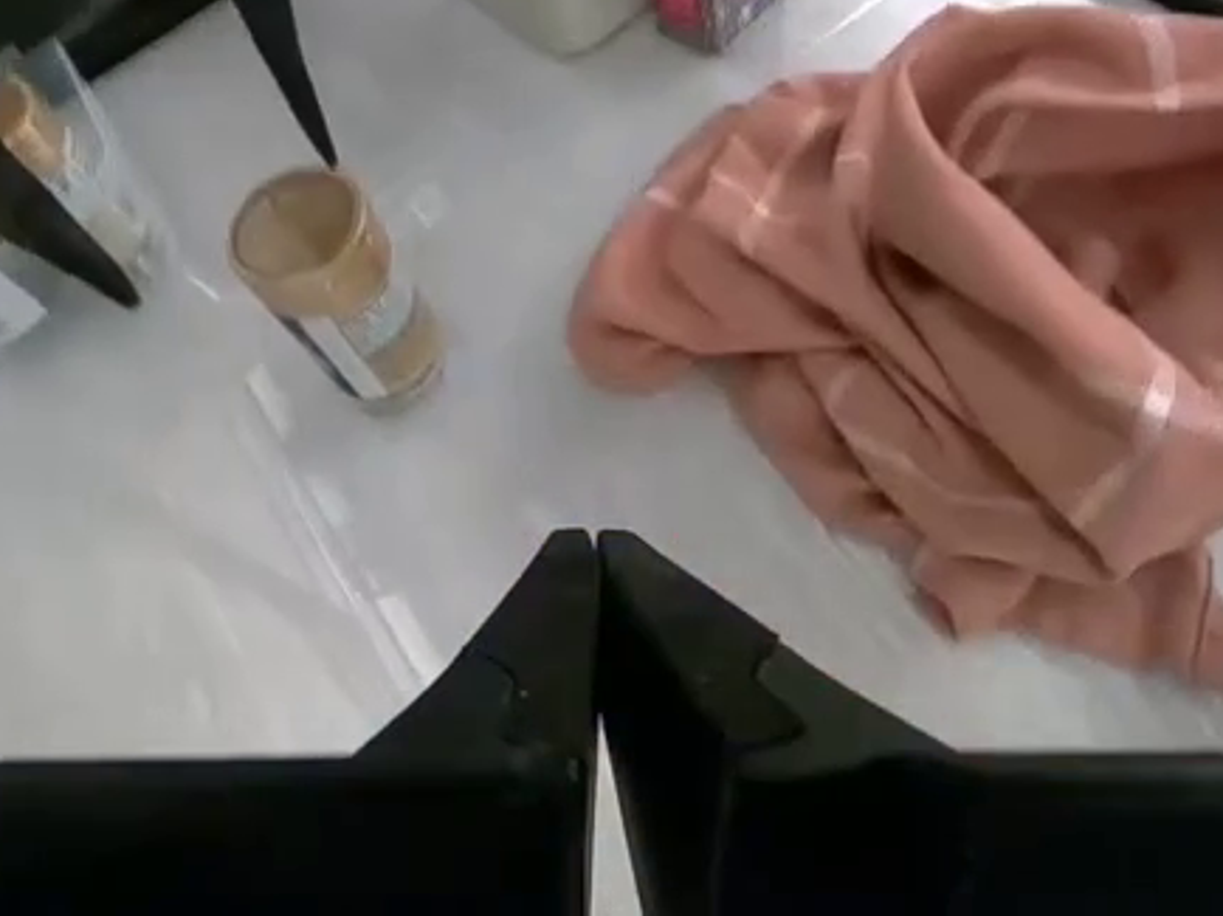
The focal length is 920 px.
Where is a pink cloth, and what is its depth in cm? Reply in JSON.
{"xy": [1001, 249], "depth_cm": 27.9}
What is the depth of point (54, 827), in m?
0.035
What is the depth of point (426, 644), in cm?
38.9
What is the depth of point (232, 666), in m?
0.405
